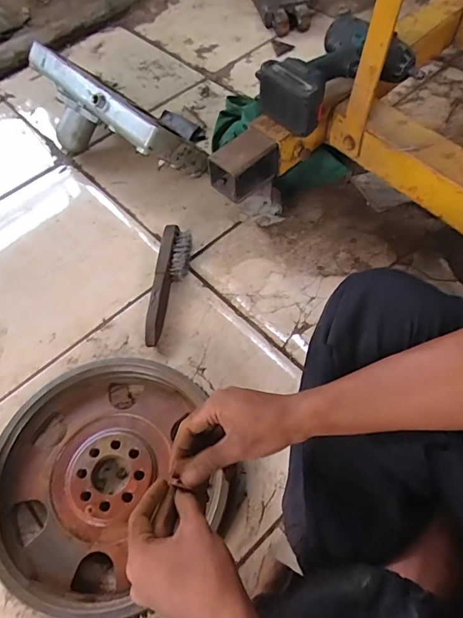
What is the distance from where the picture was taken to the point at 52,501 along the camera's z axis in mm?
570

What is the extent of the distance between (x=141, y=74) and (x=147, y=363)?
80.9cm

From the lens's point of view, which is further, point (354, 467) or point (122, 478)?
point (122, 478)

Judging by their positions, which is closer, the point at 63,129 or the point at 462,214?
the point at 462,214

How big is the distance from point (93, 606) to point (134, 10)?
53.99 inches

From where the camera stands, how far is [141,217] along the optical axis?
85.5 cm

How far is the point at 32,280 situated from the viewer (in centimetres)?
77.9

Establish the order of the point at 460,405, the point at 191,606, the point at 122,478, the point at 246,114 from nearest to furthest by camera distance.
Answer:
the point at 191,606 → the point at 460,405 → the point at 122,478 → the point at 246,114

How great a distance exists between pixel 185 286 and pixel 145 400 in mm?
211

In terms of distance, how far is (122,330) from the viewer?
0.720m

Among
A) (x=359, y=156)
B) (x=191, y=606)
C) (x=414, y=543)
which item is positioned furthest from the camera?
(x=359, y=156)

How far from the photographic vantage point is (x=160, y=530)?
406 mm

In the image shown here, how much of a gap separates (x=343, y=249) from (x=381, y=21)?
1.126 feet

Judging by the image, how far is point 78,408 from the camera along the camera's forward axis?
2.105 feet

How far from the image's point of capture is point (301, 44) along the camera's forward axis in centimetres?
112.2

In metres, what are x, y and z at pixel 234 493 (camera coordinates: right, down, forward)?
(0.004, 0.246, 0.585)

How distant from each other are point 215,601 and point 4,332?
1.873 feet

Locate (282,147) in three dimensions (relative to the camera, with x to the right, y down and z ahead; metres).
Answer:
(0.082, -0.261, 0.709)

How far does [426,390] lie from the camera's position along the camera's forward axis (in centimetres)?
39.0

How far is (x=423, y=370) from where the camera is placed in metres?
0.396

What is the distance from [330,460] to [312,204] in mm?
531

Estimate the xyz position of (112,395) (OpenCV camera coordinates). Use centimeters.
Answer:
(-17.9, 12.9, 65.7)
